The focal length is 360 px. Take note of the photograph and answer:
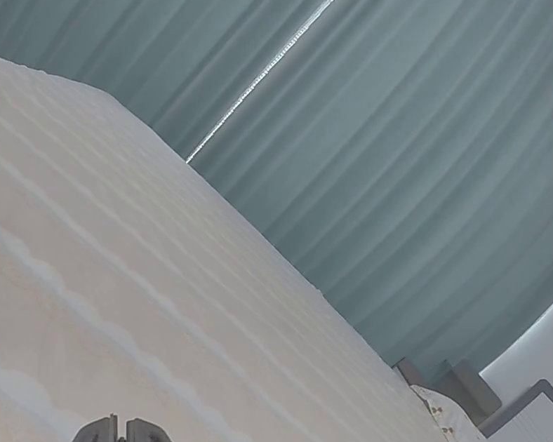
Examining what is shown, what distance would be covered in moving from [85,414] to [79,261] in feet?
0.382

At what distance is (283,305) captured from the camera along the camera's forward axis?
0.629 meters

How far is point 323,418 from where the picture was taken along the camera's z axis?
1.257 feet

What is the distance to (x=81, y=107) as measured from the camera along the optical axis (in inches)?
23.83

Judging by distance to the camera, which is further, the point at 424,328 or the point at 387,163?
the point at 424,328

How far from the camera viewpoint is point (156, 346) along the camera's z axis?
8.65 inches

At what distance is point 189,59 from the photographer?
1.278m

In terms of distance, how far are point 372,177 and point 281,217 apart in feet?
1.250

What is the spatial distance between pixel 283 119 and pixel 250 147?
161 millimetres

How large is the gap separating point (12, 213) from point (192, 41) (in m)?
1.269

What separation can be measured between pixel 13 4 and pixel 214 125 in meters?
1.016

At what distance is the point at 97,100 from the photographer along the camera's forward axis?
0.790 m

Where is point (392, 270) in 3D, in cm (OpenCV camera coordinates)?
(48.1, 19.4, 155.4)

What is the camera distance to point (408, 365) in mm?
1676

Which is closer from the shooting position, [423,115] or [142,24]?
[142,24]

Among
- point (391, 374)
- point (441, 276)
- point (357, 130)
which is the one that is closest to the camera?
point (391, 374)

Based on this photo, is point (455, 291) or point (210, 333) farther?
point (455, 291)

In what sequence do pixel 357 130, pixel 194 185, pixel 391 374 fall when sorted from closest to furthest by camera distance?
pixel 194 185 → pixel 391 374 → pixel 357 130

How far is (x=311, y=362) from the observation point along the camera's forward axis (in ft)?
1.667

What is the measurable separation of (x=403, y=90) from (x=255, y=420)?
140.1cm

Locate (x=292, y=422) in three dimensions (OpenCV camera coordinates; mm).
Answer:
(24, 176, 309)

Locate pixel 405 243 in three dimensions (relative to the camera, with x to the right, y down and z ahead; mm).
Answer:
(523, 83, 1533)

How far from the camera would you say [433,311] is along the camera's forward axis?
1628mm
